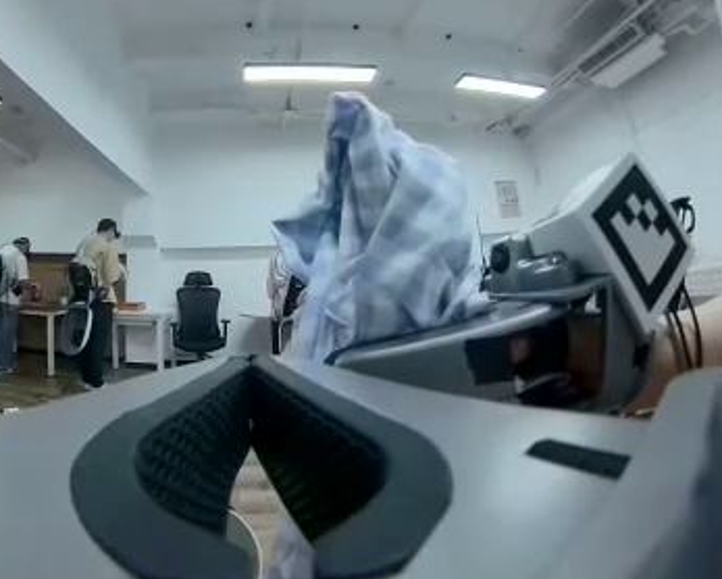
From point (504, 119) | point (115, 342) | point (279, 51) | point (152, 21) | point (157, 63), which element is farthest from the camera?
point (504, 119)

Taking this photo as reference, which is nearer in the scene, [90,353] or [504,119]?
[90,353]

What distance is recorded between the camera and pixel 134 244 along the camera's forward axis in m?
2.69

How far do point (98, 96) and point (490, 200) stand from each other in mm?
4681

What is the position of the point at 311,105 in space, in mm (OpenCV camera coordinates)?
(-445, -1998, 3029)

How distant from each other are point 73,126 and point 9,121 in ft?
7.82

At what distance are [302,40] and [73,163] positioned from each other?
2911 millimetres

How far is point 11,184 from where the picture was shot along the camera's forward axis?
1.97m

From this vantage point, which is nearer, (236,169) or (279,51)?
(279,51)

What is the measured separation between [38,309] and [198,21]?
319.5 cm

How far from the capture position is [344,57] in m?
2.42

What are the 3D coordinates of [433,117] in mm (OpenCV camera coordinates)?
(1011, -2037, 3629)

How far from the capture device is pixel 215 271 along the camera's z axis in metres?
3.12

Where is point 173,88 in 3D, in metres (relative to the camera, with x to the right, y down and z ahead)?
(-1.802, -2.025, 2.326)

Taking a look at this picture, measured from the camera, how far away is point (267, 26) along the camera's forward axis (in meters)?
1.93

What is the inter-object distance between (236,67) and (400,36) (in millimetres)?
1626

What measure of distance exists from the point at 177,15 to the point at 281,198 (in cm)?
214.3

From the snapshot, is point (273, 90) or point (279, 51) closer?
point (279, 51)

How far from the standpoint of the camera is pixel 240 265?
3.21 metres

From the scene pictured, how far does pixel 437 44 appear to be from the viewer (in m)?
2.65

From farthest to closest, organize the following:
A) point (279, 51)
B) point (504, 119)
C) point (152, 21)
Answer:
point (504, 119), point (279, 51), point (152, 21)

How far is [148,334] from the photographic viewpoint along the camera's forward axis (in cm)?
275.0

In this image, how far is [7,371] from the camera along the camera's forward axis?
1.78 metres
